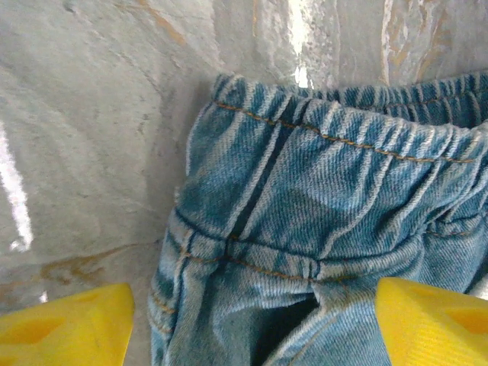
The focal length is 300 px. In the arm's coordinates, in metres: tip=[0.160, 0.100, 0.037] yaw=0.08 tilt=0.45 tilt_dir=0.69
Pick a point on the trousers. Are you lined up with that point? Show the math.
Trousers: at (328, 198)
Going straight down, the gripper lands at: (239, 279)
Offset right in the picture ~ 0.034 m
Offset up in the picture ~ 0.025 m
Picture right, in the arm's axes = (cos(yaw), sin(yaw)) = (cos(0.08), sin(0.08)) = (0.997, 0.080)
Picture up, in the arm's axes = (-sin(yaw), cos(yaw)) = (-0.080, 0.997)
Move = offset right * picture right + offset up * picture up = 0.034 * (0.997, 0.080) + 0.025 * (-0.080, 0.997) = (0.032, 0.028) m
New position = tip + move = (0.160, 0.100) + (0.032, 0.028) = (0.192, 0.128) m
Length of the move = sqrt(0.032**2 + 0.028**2) = 0.043 m
Lined up (within 0.02 m)? 0.043 >= 0.02, so no
